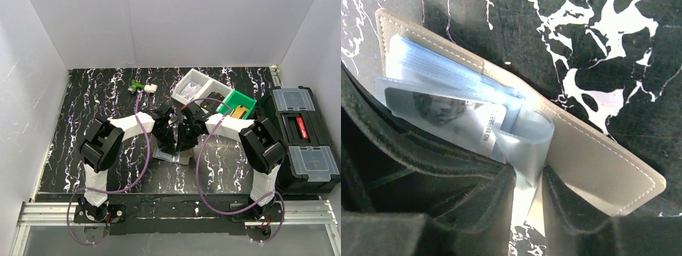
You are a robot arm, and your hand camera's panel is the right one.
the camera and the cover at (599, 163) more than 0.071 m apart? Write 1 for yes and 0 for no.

1

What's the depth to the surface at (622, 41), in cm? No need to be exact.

Around 9 cm.

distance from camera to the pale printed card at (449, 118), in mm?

Roughly 130 mm from the viewpoint.

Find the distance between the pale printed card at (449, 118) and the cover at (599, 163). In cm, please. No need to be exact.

It comes to 8 cm.

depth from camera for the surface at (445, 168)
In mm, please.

About 112 mm from the camera.

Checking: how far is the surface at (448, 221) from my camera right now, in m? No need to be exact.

0.07 m.

